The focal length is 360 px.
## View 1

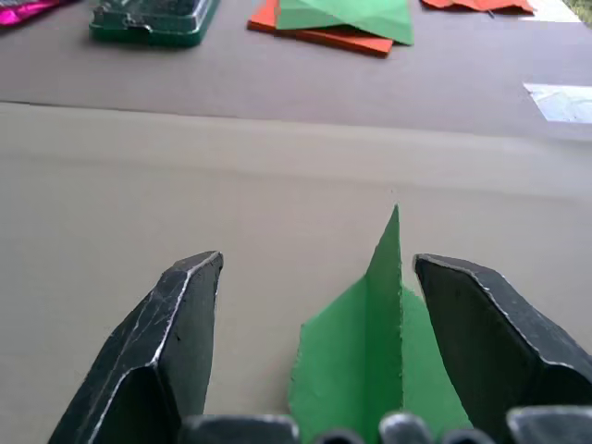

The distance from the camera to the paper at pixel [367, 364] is 5.4 inches.
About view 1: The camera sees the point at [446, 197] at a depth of 8.7 inches.
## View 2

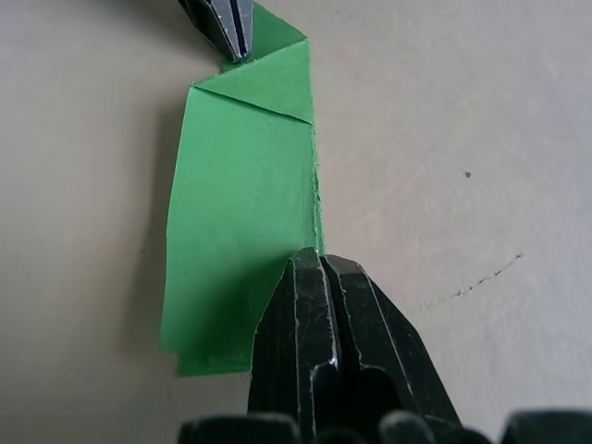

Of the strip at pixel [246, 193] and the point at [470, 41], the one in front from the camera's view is the strip at pixel [246, 193].
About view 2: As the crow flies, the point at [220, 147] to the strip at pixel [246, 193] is 0.7 inches.
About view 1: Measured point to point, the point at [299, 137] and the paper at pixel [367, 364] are 6.2 inches apart.
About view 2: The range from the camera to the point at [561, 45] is 6.4 inches.
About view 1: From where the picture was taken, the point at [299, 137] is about 9.7 inches away.
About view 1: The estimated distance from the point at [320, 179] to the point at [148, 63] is 6.9 inches.
